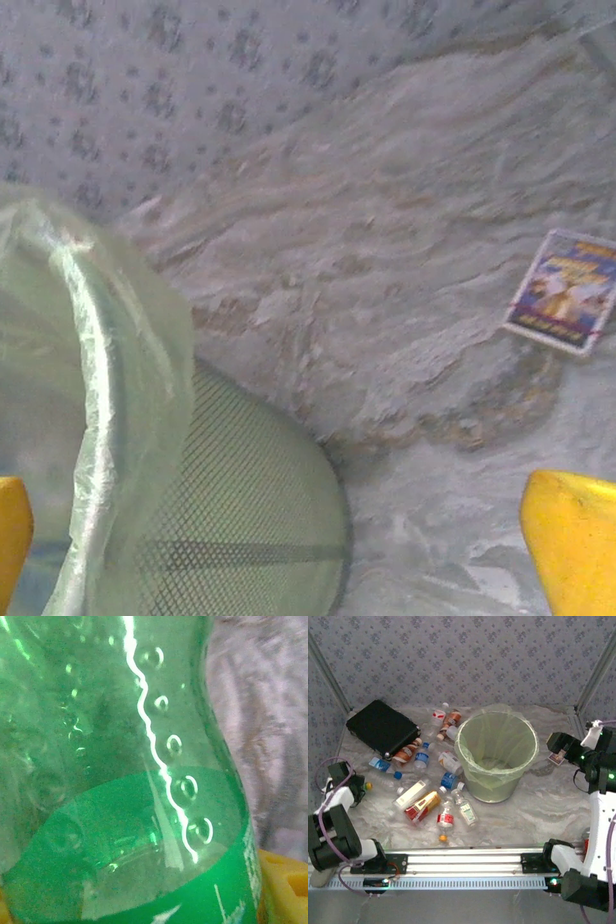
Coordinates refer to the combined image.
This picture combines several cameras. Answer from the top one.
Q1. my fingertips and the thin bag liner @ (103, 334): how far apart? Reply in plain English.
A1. Something like 10.4 centimeters.

